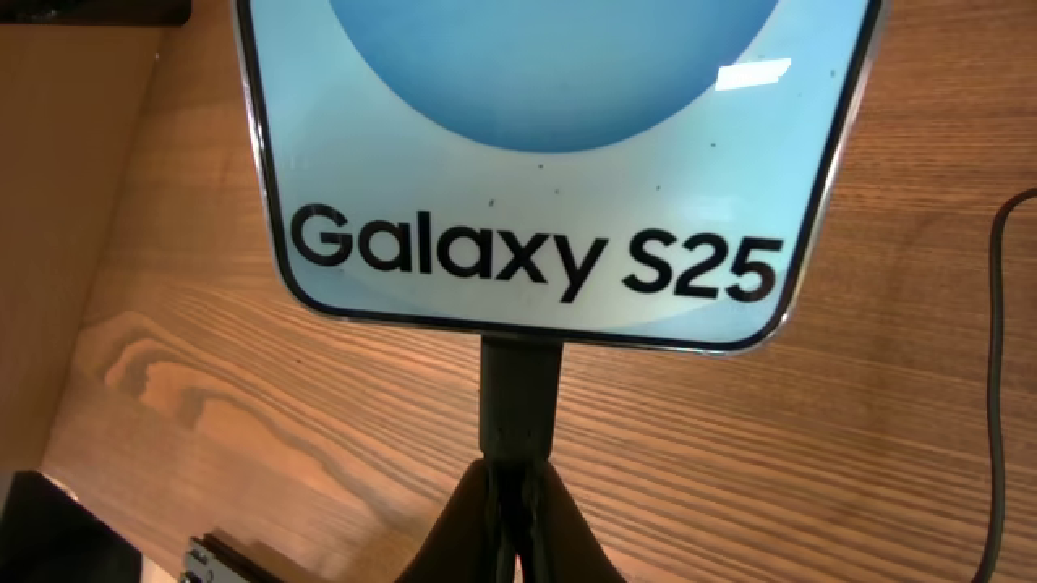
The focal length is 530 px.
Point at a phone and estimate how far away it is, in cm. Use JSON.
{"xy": [545, 162], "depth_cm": 6.2}
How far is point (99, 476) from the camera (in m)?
0.62
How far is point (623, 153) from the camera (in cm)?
6.0
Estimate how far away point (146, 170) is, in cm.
71.3
